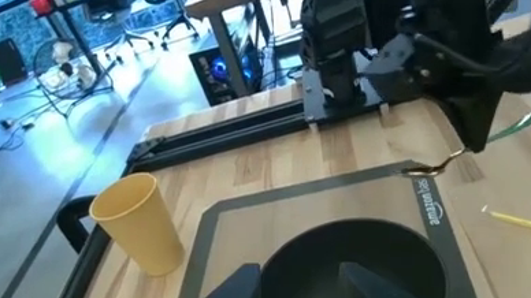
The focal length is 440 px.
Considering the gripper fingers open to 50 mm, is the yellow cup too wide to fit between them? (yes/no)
yes
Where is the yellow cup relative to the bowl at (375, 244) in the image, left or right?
left
